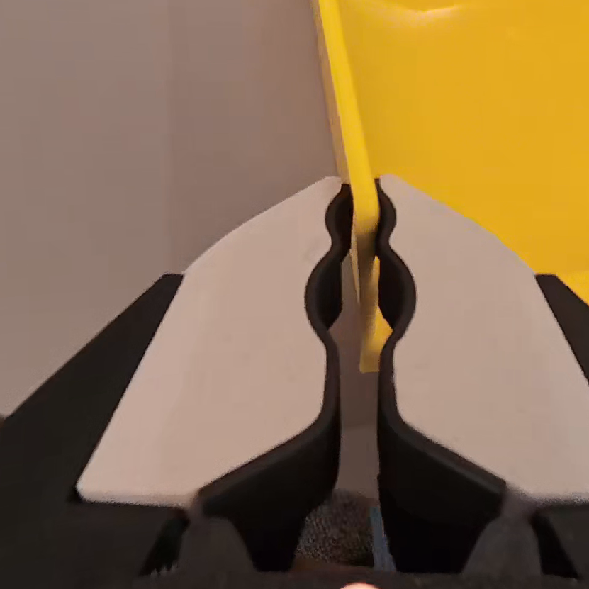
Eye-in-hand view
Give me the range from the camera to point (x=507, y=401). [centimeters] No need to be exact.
About 7 cm

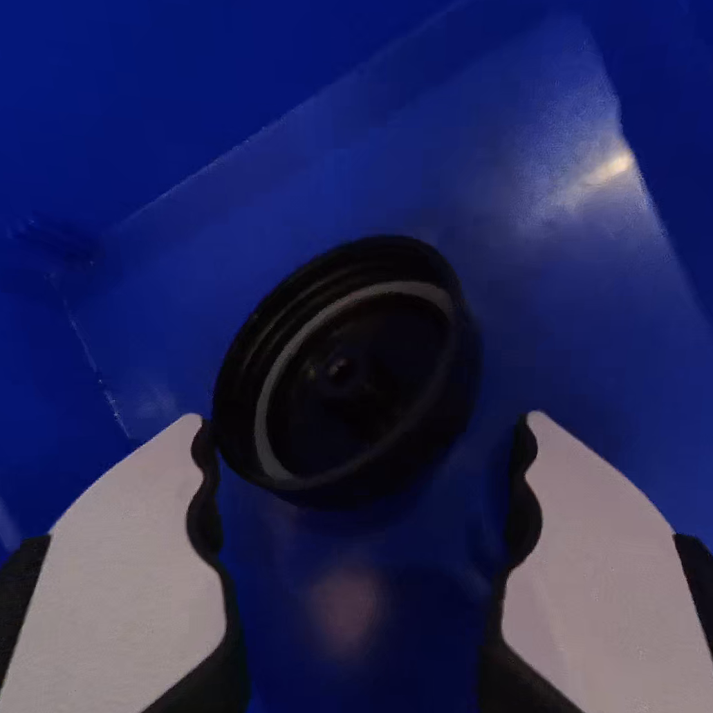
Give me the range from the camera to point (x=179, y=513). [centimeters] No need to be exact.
About 9 cm

